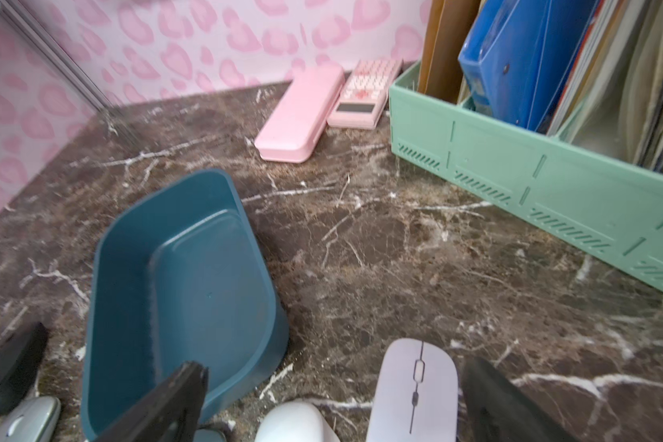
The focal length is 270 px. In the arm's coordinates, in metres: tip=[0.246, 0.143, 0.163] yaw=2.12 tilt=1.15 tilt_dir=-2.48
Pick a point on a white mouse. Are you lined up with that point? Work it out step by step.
White mouse: at (414, 414)
Where the gripper would land if lowered vertically: (375, 416)
Offset right in the picture ≈ 0.028 m
Offset up in the picture ≈ 0.000 m
Picture right, in the arm's axes = (cos(yaw), sin(yaw)) = (cos(2.12), sin(2.12)) = (-0.522, 0.853)
Picture up, in the arm's axes = (-sin(yaw), cos(yaw)) = (-0.853, -0.522)
Move = offset right × picture right + offset up × picture up = 0.028 × (-0.522, 0.853) + 0.000 × (-0.853, -0.522) = (-0.015, 0.024) m
Target = tip + move = (0.246, 0.143) + (-0.015, 0.024) = (0.231, 0.167) m
Distance to move = √((-0.015)² + 0.024²) = 0.028 m
Lined up (within 0.02 m)? 0.028 ≥ 0.02, so no
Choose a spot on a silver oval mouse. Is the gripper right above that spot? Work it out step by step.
Silver oval mouse: at (20, 439)
Where the gripper would land if lowered vertically: (375, 416)
Offset right in the picture ≈ -0.328 m
Offset up in the picture ≈ -0.013 m
Picture right, in the arm's axes = (cos(yaw), sin(yaw)) = (cos(2.12), sin(2.12)) = (-0.522, 0.853)
Picture up, in the arm's axes = (-sin(yaw), cos(yaw)) = (-0.853, -0.522)
Move = offset right × picture right + offset up × picture up = -0.328 × (-0.522, 0.853) + (-0.013) × (-0.853, -0.522) = (0.182, -0.273) m
Target = tip + move = (0.246, 0.143) + (0.182, -0.273) = (0.428, -0.130) m
Distance to move = √(0.182² + (-0.273)²) = 0.328 m
Lined up (within 0.02 m)? 0.328 ≥ 0.02, so no
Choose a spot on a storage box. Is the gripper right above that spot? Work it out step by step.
Storage box: at (640, 218)
Where the gripper would land if lowered vertically: (375, 416)
Offset right in the picture ≈ 0.206 m
Offset up in the picture ≈ 0.105 m
Picture right, in the arm's axes = (cos(yaw), sin(yaw)) = (cos(2.12), sin(2.12)) = (-0.522, 0.853)
Picture up, in the arm's axes = (-sin(yaw), cos(yaw)) = (-0.853, -0.522)
Move = offset right × picture right + offset up × picture up = 0.206 × (-0.522, 0.853) + 0.105 × (-0.853, -0.522) = (-0.197, 0.121) m
Target = tip + move = (0.246, 0.143) + (-0.197, 0.121) = (0.049, 0.264) m
Distance to move = √((-0.197)² + 0.121²) = 0.231 m
Lined up (within 0.02 m)? 0.231 ≥ 0.02, so no
